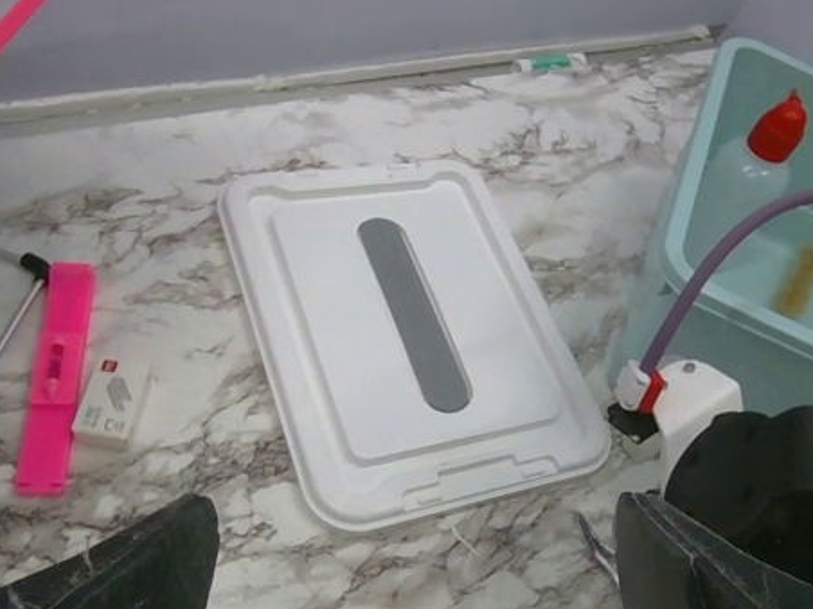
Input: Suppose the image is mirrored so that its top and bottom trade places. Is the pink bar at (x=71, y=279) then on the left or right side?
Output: left
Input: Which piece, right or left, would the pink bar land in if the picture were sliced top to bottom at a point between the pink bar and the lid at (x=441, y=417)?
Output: left
